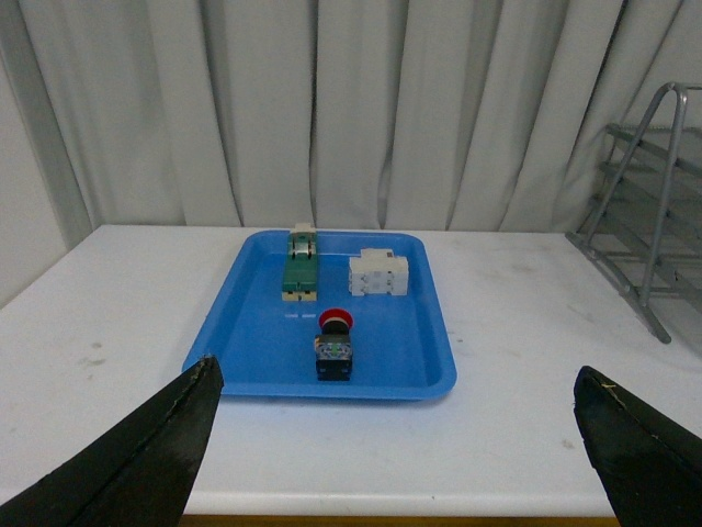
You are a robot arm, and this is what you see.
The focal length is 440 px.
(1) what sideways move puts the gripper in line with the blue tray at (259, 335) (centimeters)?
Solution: 11.6 cm to the left
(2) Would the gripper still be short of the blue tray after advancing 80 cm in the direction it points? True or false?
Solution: False
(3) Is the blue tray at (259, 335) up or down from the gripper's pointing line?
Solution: Down
